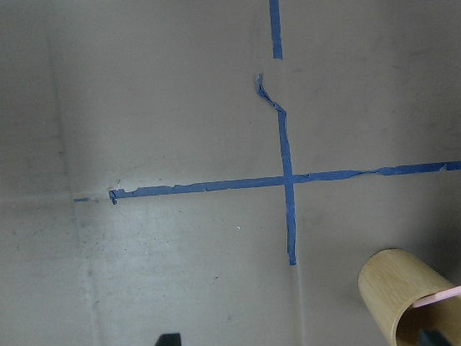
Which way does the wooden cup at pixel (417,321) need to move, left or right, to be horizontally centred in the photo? left
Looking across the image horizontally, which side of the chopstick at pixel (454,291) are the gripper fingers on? left
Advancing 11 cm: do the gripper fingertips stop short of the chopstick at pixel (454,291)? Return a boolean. true
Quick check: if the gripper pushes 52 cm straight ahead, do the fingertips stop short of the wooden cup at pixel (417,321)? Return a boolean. false
